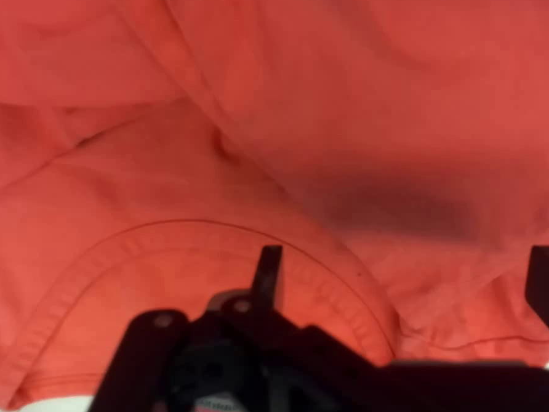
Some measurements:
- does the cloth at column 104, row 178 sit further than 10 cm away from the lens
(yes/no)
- yes
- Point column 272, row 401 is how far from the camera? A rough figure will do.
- 10 cm
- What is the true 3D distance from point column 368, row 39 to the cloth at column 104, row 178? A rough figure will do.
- 12 cm
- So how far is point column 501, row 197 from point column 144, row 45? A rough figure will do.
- 15 cm
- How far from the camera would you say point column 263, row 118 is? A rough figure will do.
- 17 cm
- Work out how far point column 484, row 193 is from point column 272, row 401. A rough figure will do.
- 12 cm
